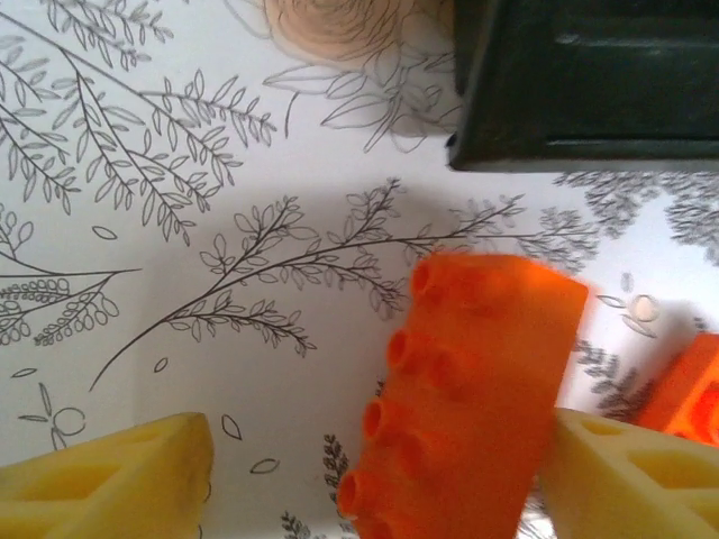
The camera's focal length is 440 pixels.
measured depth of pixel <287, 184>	10.8 centimeters
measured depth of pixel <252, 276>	10.6 centimeters
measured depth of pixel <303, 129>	10.9 centimeters
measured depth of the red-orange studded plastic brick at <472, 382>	7.7 centimeters
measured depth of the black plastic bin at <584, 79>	7.3 centimeters
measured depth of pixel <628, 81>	7.5 centimeters
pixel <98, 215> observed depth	10.2 centimeters
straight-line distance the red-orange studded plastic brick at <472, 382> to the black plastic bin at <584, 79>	5.5 centimeters
